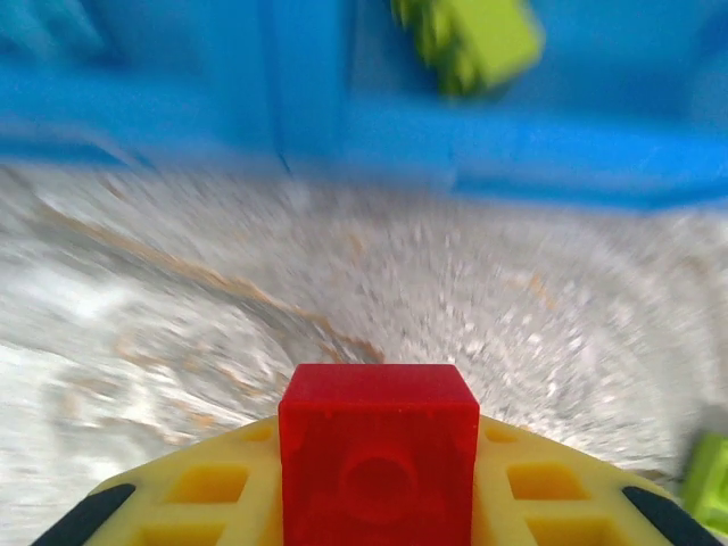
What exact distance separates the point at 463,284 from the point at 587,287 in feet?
0.152

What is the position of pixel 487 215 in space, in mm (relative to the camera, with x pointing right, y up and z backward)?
(42, 21, -161)

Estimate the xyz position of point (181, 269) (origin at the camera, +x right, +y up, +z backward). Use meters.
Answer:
(-0.065, 0.002, -0.153)

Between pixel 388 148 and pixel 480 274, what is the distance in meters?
0.074

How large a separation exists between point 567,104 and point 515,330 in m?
0.084

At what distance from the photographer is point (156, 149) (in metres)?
0.105

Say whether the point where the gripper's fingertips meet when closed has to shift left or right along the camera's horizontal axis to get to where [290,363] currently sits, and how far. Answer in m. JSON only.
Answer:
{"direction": "left", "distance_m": 0.029}

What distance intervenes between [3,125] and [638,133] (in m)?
0.149

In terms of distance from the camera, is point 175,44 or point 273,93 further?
point 175,44

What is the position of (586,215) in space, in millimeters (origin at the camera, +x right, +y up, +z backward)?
(80, 21, -163)

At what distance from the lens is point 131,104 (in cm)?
9.8

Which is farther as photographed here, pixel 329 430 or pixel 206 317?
pixel 206 317

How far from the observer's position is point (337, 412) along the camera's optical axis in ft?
0.202

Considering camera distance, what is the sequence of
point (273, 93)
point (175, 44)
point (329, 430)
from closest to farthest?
point (329, 430)
point (273, 93)
point (175, 44)

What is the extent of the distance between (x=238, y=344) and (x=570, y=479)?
4.62 inches

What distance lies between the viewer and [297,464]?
6.6cm

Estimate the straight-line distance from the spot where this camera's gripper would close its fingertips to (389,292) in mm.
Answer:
71

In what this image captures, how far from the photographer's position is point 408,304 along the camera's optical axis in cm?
15.9

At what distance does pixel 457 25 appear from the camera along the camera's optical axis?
0.125m

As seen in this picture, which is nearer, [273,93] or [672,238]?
[273,93]

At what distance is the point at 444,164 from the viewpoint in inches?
4.17

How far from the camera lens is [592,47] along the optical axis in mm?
161

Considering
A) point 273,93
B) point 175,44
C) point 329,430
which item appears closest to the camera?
point 329,430

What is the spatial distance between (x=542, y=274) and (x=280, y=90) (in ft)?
0.379

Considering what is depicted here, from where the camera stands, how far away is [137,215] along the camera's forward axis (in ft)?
0.500

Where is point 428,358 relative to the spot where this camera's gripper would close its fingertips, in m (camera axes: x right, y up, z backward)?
(0.020, 0.005, -0.066)

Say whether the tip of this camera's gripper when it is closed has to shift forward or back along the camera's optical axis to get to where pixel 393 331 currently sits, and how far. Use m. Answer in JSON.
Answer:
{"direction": "forward", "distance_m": 0.065}
